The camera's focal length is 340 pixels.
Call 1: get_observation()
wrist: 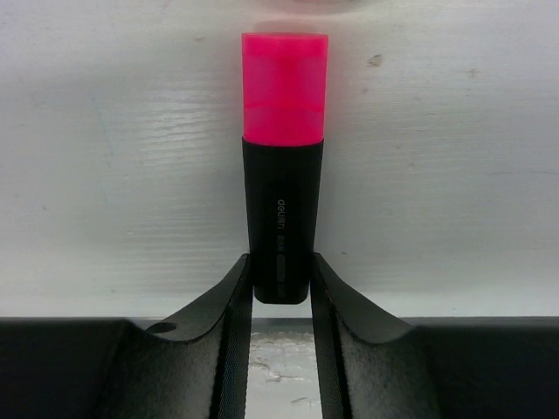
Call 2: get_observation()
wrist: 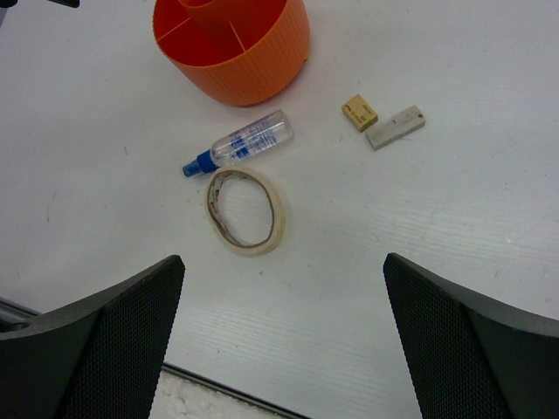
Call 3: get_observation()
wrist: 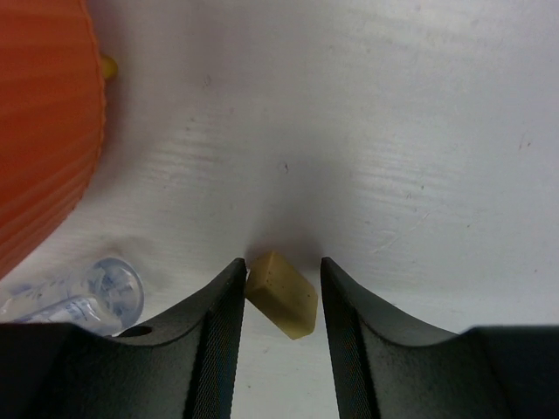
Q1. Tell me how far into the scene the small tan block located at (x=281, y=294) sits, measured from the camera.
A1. ~0.135 m

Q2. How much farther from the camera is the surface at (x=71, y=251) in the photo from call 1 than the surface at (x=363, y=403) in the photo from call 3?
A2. 0.083 m

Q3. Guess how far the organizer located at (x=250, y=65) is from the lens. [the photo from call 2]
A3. ~0.313 m

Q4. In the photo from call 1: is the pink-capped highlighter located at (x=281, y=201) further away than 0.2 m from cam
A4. no

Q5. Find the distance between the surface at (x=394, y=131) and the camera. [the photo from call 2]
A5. ~0.328 m

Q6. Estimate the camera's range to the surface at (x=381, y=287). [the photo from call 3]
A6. ~0.158 m

